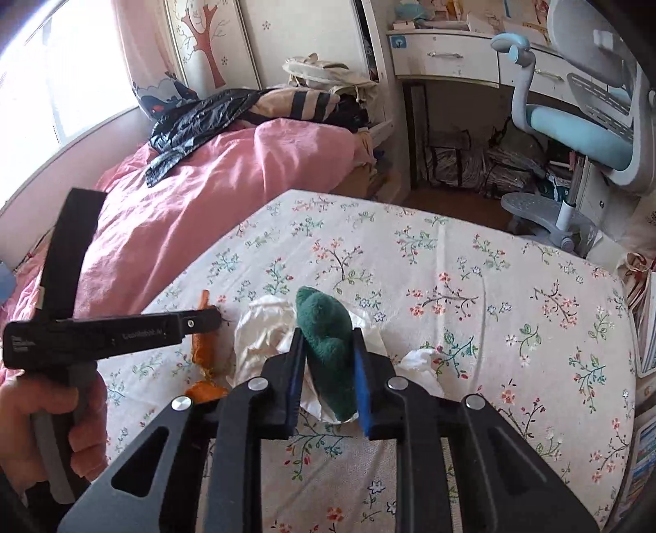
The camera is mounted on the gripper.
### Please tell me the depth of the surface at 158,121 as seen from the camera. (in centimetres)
Looks like 86.0 centimetres.

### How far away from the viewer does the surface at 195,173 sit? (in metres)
Roughly 0.435 metres.

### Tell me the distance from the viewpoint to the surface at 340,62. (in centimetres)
Roughly 74.0 centimetres from the viewpoint.

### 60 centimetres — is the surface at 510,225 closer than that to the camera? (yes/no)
no

